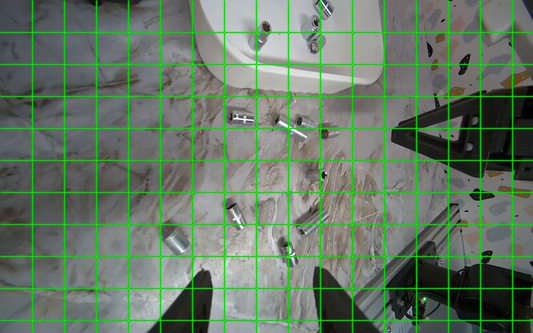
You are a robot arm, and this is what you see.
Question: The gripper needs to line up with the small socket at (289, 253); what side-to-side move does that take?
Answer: Looks like 1.2 inches right.

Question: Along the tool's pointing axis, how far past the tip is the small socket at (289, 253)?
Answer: 3.9 inches or so.

